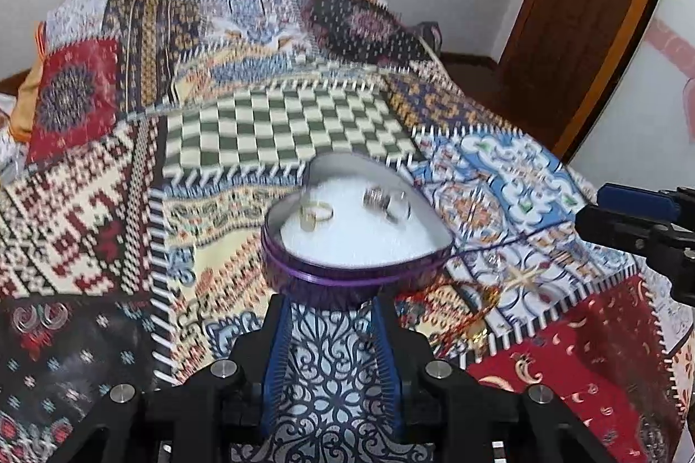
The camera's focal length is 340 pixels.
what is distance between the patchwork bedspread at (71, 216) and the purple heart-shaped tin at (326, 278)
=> About 7.2 inches apart.
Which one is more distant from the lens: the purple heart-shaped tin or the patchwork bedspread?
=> Probably the patchwork bedspread.
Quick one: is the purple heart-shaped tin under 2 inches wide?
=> No.
